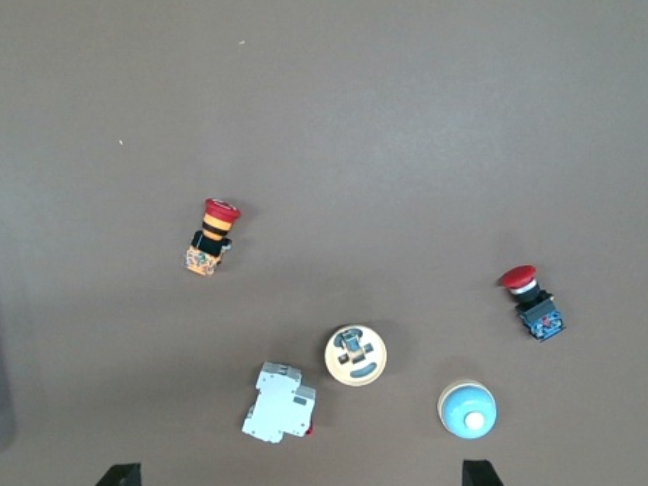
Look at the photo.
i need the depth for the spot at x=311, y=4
57.6 cm

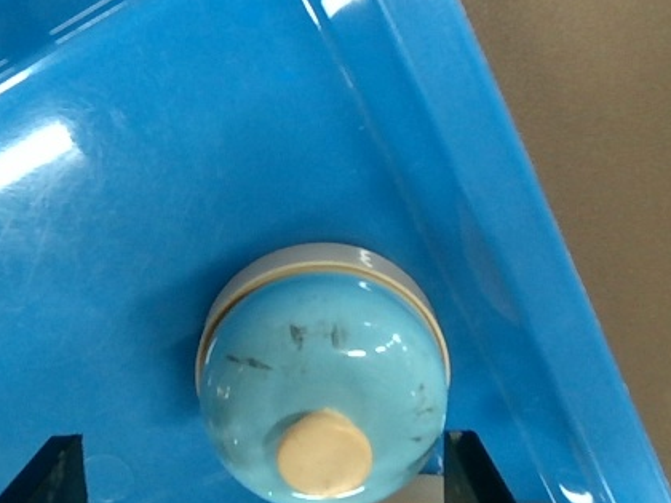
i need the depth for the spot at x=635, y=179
16.0 cm

